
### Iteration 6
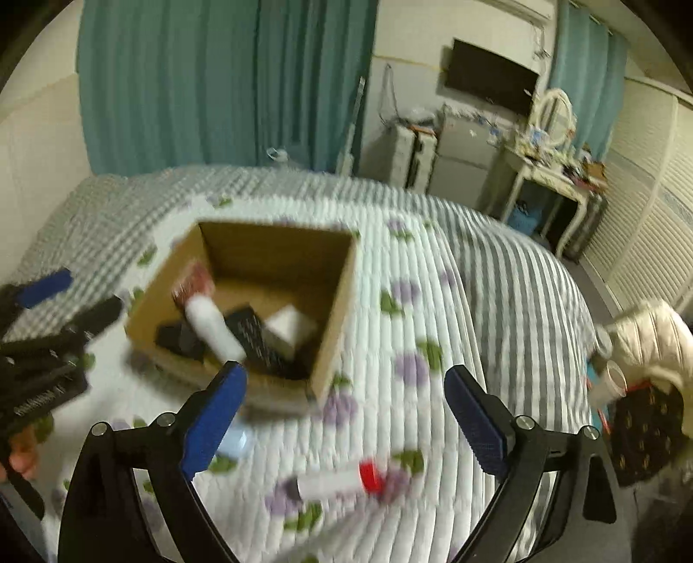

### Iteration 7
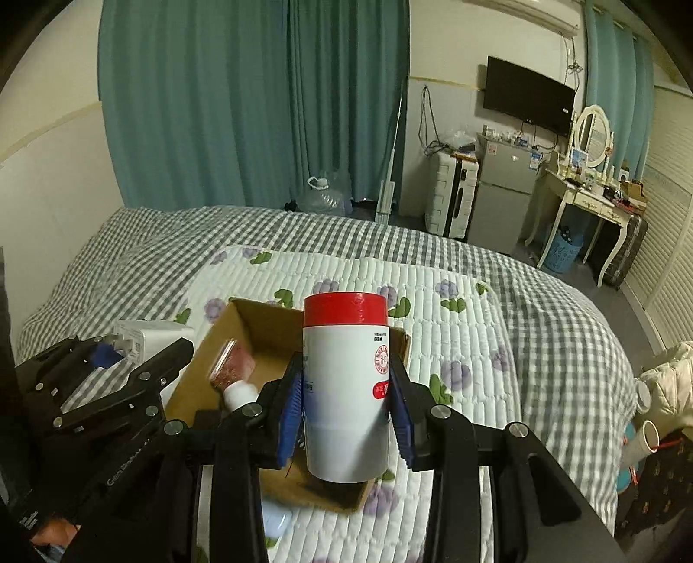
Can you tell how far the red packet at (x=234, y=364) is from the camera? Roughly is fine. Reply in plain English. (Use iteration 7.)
12 in or so.

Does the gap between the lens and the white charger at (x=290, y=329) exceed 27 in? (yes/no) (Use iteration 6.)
no

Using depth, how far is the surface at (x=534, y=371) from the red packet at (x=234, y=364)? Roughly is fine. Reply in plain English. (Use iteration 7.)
I'd say 15 in.

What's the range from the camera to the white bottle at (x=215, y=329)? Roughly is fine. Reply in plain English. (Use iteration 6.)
Close to 11 in.

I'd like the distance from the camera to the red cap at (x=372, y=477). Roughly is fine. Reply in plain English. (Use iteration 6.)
Around 8 in.

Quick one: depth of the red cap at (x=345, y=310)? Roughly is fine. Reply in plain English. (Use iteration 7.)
Roughly 4 in from the viewpoint.

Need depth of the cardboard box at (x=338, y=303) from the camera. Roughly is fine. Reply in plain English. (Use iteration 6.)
It's about 10 in away.

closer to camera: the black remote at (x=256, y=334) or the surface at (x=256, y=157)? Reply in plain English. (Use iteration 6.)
The black remote at (x=256, y=334), by the look of it.

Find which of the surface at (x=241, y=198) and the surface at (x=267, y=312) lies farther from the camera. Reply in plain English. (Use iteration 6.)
The surface at (x=241, y=198) is further.

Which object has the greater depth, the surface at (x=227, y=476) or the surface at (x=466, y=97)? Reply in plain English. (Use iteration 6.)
The surface at (x=466, y=97) is farther.

